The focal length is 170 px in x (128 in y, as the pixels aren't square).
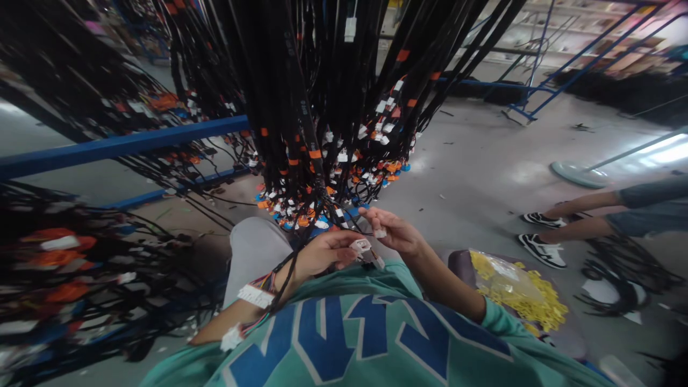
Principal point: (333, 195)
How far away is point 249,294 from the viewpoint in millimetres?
216

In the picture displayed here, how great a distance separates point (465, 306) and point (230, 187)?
1.249 m

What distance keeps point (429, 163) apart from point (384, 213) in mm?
1570

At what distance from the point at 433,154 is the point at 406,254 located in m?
1.740

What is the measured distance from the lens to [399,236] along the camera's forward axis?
28.8cm

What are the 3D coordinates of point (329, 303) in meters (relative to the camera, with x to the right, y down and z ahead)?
(-0.004, 0.157, 0.187)

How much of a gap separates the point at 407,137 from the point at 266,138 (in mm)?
389

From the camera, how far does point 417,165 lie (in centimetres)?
156.7

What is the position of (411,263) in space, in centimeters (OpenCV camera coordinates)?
(13.0, 15.1, 28.4)

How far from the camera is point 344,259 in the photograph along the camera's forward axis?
22.4cm

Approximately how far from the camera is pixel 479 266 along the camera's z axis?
20.40 inches

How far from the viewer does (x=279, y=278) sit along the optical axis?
0.806 ft

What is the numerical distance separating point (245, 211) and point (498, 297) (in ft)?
4.020

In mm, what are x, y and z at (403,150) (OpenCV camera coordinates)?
(219, -186, 536)

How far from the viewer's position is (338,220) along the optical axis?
1.148 ft

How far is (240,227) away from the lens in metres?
0.490

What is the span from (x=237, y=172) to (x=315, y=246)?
3.006 ft

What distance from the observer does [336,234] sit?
24.5cm

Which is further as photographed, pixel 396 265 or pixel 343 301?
pixel 396 265
